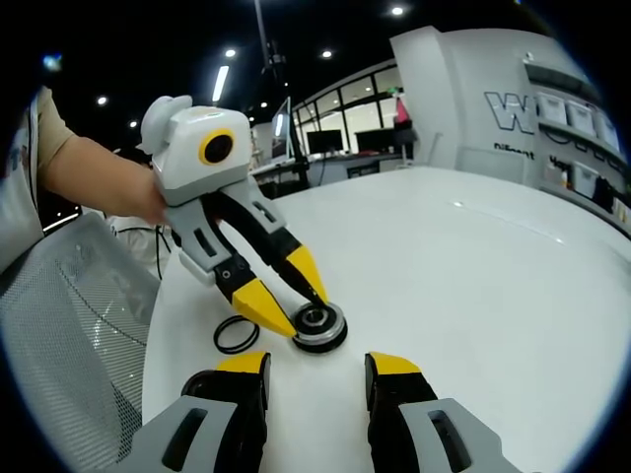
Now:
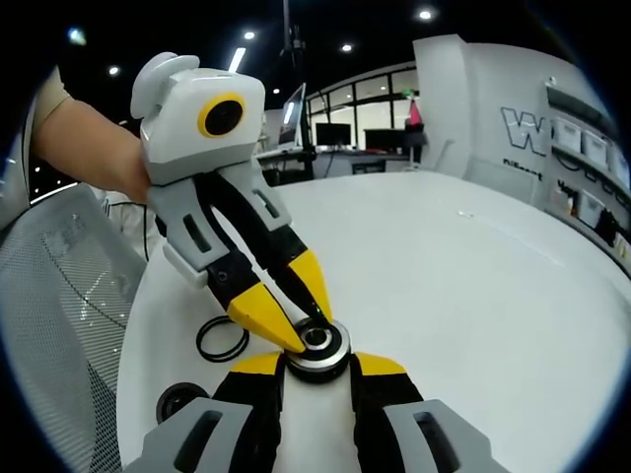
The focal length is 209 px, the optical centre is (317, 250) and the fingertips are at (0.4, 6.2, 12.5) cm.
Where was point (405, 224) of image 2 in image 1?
[397, 218]
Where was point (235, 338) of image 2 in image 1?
[247, 332]
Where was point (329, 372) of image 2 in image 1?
[328, 343]
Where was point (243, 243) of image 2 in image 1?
[247, 246]
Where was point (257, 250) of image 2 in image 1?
[261, 250]
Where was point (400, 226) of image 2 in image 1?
[392, 221]
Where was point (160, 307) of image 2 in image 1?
[179, 309]
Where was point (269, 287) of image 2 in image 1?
[265, 281]
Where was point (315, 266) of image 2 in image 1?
[309, 258]
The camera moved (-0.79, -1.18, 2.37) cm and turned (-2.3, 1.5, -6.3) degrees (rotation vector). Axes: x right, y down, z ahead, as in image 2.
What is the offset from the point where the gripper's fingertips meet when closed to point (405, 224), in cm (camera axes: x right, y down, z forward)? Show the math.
Same point in image 1: (397, 218)
Lens distortion: too large to triangulate
Estimated depth ≈ 32.1 cm
Right of the camera ≈ 14.5 cm
Down from the camera ≈ -4.4 cm
From the fingertips = (right, down, depth) − fingertips = (14.5, -4.4, 32.1) − (0.4, 6.2, 12.5) = (14.1, -10.6, 19.6) cm
Would closing now pinch that exact spot? no
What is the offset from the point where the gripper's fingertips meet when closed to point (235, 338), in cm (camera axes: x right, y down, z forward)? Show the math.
Same point in image 1: (247, 332)
Lens distortion: too large to triangulate
Estimated depth ≈ 14.2 cm
Right of the camera ≈ -6.4 cm
Down from the camera ≈ 6.8 cm
From the fingertips = (right, down, depth) − fingertips = (-6.4, 6.8, 14.2) − (0.4, 6.2, 12.5) = (-6.8, 0.6, 1.7) cm
Would closing now pinch that exact spot? no
